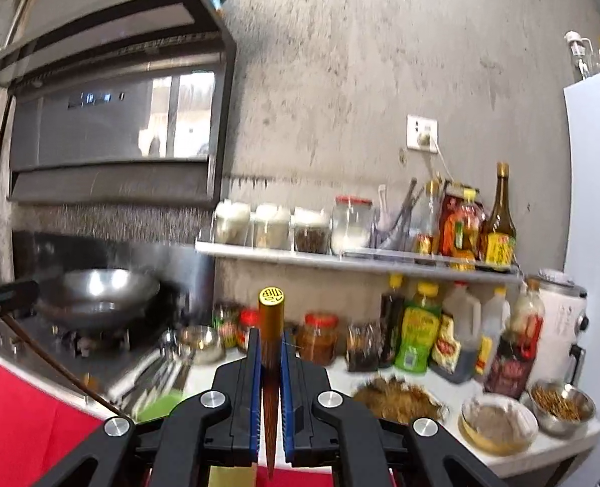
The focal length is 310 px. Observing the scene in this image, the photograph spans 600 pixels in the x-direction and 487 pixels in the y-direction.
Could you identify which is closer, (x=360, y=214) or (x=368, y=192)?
(x=360, y=214)

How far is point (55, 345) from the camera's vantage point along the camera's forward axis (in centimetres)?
56.8

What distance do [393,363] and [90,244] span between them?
0.988 metres

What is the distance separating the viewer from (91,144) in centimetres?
73.9

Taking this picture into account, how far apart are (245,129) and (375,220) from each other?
0.407 meters

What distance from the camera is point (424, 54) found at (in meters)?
0.712

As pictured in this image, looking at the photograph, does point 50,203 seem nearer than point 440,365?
No

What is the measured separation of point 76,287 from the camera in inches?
28.22

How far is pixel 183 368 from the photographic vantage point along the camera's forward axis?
25.33 inches

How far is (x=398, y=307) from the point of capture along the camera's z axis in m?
0.752

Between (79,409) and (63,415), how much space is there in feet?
0.126

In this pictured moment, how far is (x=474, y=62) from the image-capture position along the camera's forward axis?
70.2cm

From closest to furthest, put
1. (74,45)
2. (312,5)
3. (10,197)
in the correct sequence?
(74,45)
(312,5)
(10,197)

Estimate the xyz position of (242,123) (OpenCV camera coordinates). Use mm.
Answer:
(-146, -322, 770)

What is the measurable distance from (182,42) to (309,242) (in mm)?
603

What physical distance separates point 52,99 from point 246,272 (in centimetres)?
91.1

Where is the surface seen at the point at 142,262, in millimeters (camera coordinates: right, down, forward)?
(-460, 51, 826)

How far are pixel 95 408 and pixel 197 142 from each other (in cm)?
65.3

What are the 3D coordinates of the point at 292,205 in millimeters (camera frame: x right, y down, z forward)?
(-17, -97, 786)

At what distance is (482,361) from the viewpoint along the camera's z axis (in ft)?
2.196

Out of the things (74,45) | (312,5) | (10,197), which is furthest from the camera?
(10,197)

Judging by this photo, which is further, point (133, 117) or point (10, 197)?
point (10, 197)

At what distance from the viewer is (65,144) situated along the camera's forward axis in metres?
0.743
